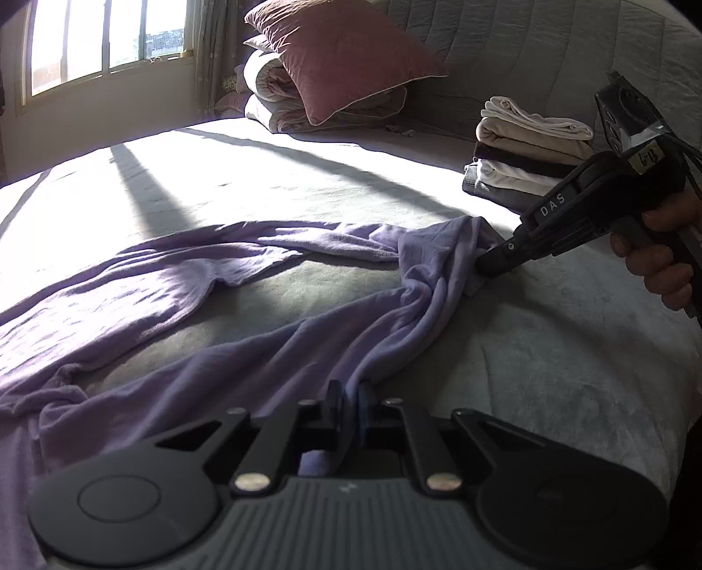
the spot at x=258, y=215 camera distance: 370 mm
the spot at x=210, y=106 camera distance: 1866 mm
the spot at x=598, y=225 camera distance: 170 mm
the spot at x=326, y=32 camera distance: 680 mm
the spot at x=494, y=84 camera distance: 743 mm
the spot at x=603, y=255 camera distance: 360 mm
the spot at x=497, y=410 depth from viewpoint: 167 mm
